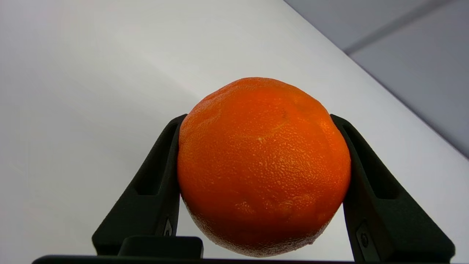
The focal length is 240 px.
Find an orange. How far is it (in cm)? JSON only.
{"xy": [264, 156], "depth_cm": 7.4}
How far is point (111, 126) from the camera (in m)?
0.23
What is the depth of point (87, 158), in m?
0.23
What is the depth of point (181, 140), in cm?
9.6
